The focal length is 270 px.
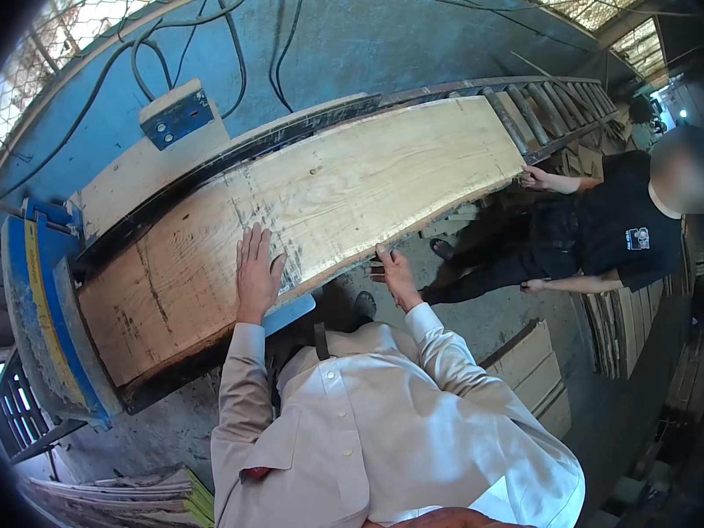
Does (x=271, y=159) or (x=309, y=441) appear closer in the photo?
(x=309, y=441)

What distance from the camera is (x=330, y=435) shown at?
0.884 feet

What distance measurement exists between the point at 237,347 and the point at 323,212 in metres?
0.340

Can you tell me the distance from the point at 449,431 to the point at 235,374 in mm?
362

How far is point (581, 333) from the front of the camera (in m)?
1.741

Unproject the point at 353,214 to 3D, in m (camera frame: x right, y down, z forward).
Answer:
(0.003, -0.112, 0.603)

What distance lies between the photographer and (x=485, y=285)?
42.03 inches

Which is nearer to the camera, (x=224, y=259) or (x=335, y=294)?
(x=224, y=259)

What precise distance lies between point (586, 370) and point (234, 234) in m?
3.011

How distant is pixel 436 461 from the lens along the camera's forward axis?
19.3cm

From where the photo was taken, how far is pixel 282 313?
594mm

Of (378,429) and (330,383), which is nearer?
(378,429)

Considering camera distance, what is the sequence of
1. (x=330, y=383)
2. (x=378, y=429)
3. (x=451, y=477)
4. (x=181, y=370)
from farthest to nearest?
(x=181, y=370), (x=330, y=383), (x=378, y=429), (x=451, y=477)

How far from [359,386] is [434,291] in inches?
47.35

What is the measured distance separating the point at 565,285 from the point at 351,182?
0.798 meters

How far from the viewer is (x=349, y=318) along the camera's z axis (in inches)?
58.14

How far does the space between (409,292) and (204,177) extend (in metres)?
0.542

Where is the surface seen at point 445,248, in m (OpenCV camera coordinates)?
(0.567, -0.097, 1.578)

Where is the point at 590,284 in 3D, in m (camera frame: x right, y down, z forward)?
(0.788, 0.068, 0.633)

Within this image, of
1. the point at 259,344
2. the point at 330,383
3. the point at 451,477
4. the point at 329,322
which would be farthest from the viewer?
the point at 329,322

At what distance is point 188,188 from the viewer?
53.8cm

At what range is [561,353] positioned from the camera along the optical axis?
180.5cm

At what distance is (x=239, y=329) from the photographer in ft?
1.522
